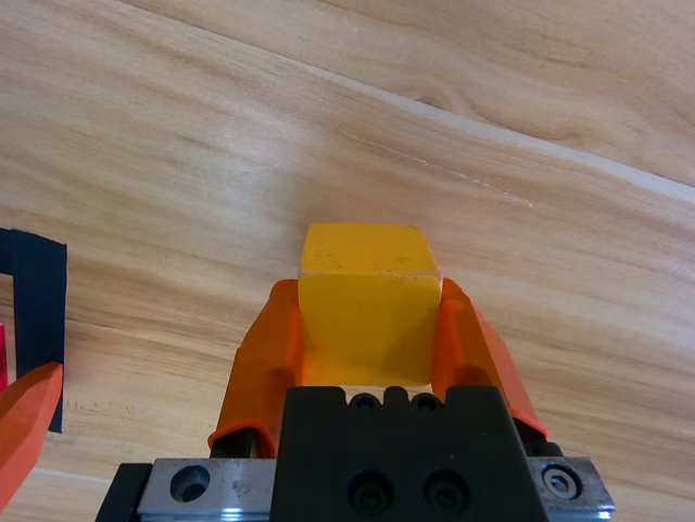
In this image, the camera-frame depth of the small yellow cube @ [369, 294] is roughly 4.8 inches.
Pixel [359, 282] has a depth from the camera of 4.7 inches.
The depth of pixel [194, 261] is 6.6 inches.
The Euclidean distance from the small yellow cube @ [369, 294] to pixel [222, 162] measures 2.9 inches.
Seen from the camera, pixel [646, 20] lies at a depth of 5.3 inches.
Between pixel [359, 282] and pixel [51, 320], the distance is 5.6 inches.
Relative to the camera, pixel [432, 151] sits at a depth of 6.0 inches.
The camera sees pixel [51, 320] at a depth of 7.0 inches.
